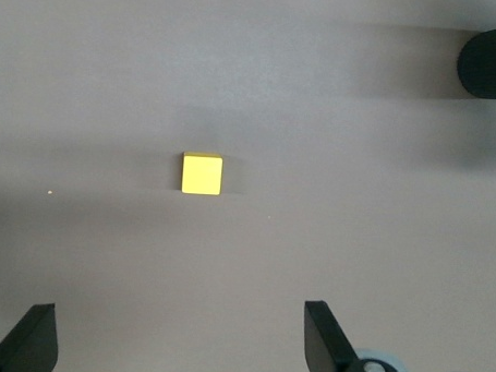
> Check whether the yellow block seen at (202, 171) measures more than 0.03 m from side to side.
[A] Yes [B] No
[A] Yes
